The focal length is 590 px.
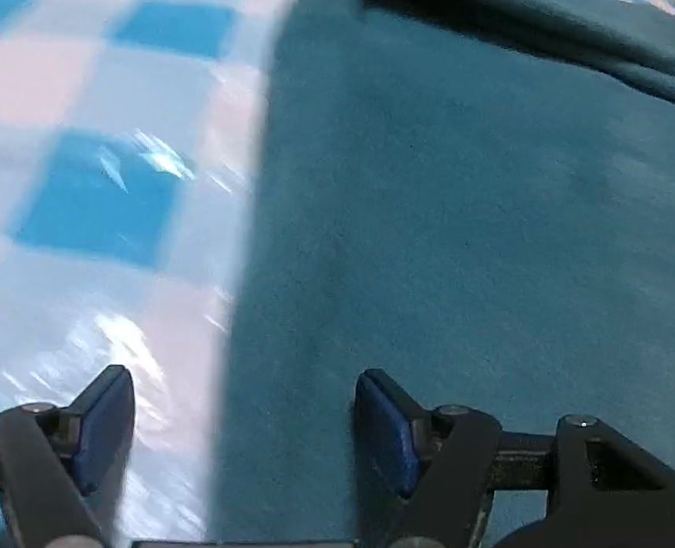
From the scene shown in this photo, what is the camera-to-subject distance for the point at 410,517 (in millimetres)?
72

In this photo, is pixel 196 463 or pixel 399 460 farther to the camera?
pixel 196 463

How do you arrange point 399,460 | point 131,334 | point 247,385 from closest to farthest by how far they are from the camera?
1. point 399,460
2. point 247,385
3. point 131,334

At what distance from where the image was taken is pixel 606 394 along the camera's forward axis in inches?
7.81

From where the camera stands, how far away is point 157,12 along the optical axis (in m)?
0.27

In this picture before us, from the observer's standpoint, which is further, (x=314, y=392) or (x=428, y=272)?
(x=428, y=272)

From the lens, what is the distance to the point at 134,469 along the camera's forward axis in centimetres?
15.1

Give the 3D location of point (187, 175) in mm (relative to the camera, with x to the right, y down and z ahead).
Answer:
(-56, -37, 214)

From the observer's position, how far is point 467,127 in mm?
257

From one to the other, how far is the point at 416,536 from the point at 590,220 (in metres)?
0.22

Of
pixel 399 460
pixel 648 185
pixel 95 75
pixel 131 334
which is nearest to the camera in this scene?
pixel 399 460

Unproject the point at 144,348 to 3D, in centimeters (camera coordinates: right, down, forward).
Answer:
(-5.9, 2.4, 17.2)

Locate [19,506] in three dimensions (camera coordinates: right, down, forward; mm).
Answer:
(-40, 31, 64)

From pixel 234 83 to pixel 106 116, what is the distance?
60 mm

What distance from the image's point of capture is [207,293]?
0.19 meters

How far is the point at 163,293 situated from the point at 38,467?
11.3 cm

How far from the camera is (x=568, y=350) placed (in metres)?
0.21

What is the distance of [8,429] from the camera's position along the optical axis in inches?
3.31

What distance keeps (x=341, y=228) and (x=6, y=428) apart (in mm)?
135

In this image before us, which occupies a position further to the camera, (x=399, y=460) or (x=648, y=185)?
(x=648, y=185)

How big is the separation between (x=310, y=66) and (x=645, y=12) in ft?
1.09

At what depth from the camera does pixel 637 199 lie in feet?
0.89

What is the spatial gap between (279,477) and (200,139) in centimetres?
14.0
